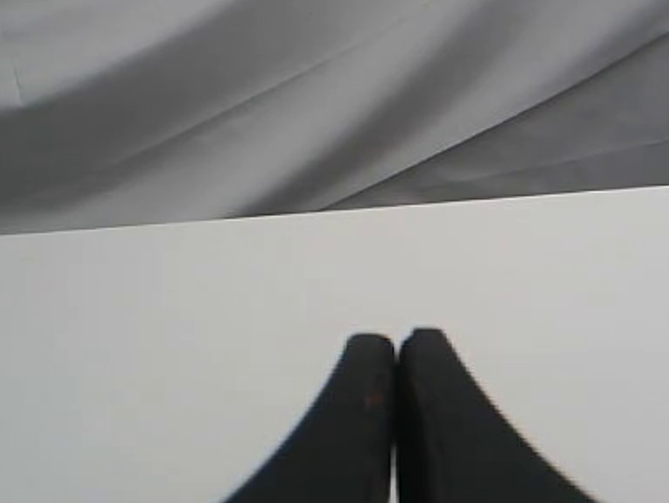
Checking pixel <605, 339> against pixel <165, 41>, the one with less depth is pixel <605, 339>.
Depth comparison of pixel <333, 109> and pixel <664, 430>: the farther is pixel <333, 109>.
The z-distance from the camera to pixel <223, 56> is 113.8 cm.
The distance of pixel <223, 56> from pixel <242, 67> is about 2.9 cm.
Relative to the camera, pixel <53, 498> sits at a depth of 42.9 cm.
